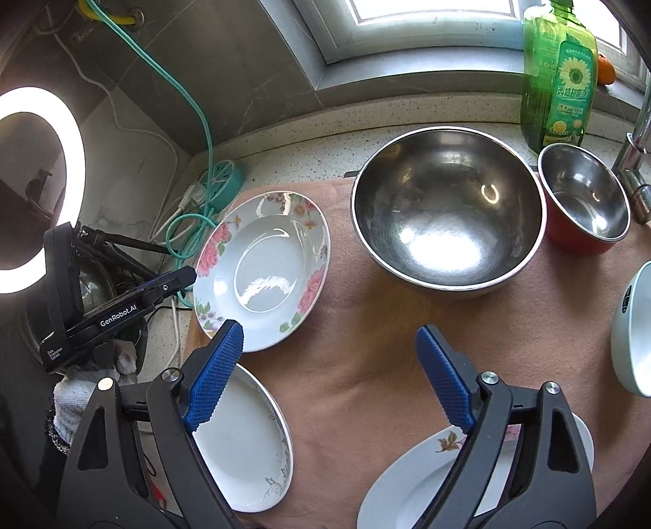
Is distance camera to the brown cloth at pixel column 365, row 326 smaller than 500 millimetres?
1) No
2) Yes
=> 2)
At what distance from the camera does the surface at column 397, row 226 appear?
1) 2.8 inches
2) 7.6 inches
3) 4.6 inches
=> 2)
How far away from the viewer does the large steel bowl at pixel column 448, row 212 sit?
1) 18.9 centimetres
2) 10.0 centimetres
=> 1)
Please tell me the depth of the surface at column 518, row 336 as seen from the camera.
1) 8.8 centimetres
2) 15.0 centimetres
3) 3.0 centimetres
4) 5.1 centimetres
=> 2)
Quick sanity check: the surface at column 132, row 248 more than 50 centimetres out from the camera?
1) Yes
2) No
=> 2)
